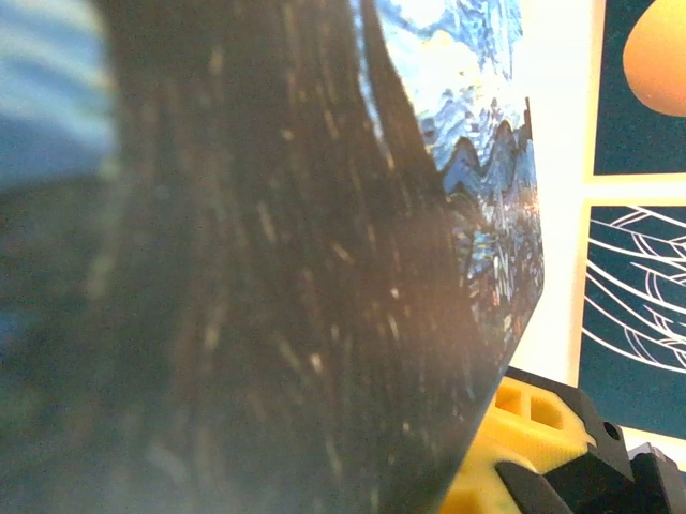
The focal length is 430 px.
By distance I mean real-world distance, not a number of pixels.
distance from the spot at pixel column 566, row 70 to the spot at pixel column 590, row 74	3.1 centimeters
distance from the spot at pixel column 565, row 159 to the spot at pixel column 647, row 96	11.8 centimeters
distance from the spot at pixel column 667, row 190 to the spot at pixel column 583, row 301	17.7 centimeters
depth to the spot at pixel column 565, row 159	59.4 centimeters
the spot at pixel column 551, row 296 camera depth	61.5 centimeters
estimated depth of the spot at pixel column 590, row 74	57.0 centimeters
